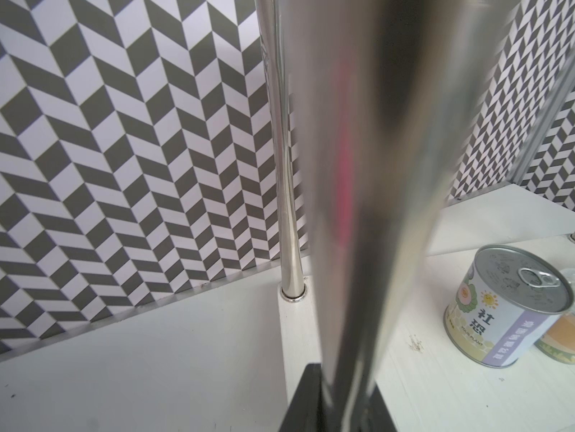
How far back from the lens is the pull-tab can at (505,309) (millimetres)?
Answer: 158 mm
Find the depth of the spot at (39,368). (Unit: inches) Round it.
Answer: 12 in
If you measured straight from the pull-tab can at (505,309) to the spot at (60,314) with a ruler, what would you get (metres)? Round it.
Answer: 0.48 m
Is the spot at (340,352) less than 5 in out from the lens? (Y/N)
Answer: Y
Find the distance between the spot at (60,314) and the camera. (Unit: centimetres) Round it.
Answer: 34 cm
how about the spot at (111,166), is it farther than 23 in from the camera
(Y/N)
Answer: N
